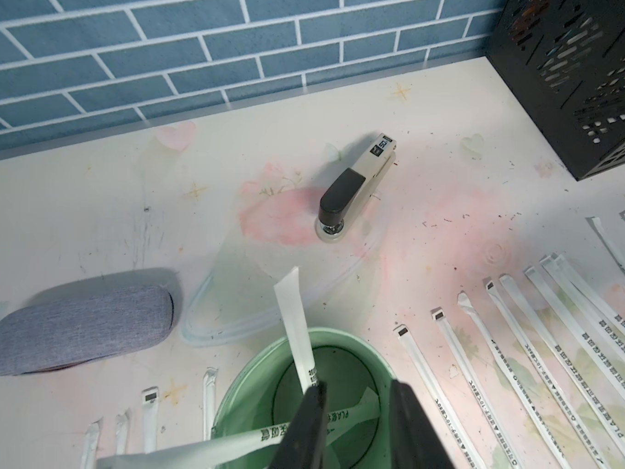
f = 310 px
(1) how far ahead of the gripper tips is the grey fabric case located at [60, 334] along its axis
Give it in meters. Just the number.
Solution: 0.148
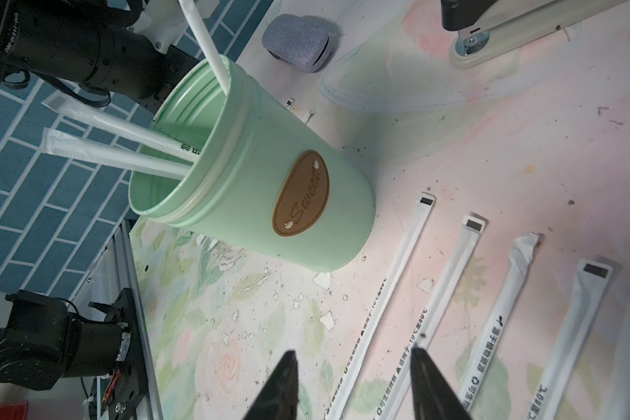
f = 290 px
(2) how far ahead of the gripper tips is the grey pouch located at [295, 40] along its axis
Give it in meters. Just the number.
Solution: 0.385
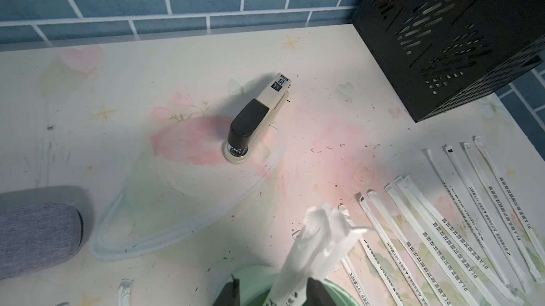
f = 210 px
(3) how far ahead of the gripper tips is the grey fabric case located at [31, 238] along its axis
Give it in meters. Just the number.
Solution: 0.083
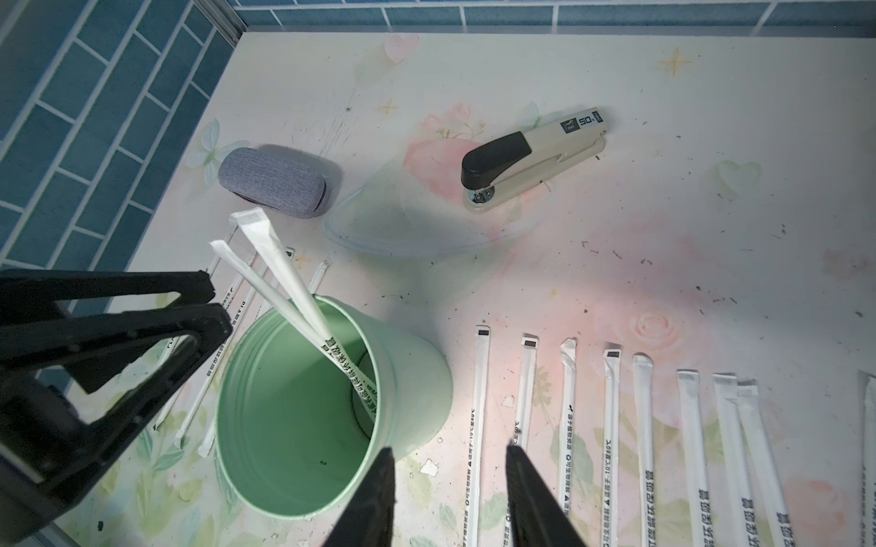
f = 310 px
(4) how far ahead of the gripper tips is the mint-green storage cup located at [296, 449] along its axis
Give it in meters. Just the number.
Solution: 0.079
